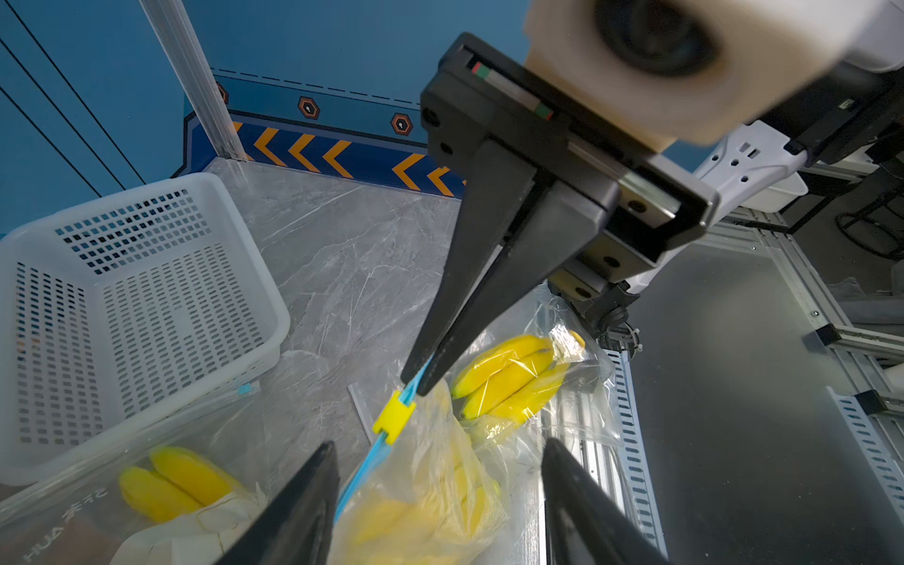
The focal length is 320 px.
Does the banana seen at (x=152, y=495) lie closer than 20cm to the tips of the claw?
=> nope
